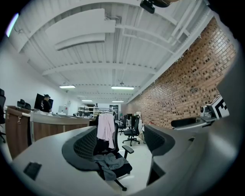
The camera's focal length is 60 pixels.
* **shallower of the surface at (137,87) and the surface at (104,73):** surface at (104,73)
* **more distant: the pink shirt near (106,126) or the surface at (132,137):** surface at (132,137)
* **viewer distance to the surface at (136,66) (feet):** 7
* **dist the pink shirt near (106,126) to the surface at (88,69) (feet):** 8
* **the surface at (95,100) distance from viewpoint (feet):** 17
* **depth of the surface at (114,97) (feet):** 16
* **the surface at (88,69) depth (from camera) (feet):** 7
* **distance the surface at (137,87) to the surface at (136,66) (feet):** 6
